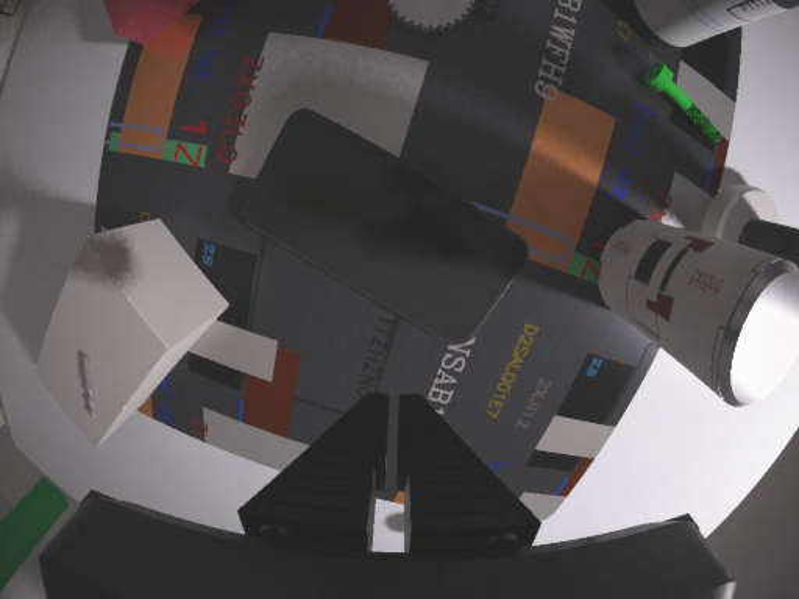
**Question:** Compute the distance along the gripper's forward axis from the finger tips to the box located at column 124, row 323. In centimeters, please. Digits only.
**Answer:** 5

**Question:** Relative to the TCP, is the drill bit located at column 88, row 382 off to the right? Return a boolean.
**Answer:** false

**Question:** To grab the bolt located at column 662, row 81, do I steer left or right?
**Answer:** right

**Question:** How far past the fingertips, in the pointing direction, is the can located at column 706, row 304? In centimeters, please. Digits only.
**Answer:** 1

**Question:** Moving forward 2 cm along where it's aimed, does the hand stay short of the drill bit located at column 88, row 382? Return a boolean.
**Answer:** true

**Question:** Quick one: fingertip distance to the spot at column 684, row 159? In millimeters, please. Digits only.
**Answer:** 244

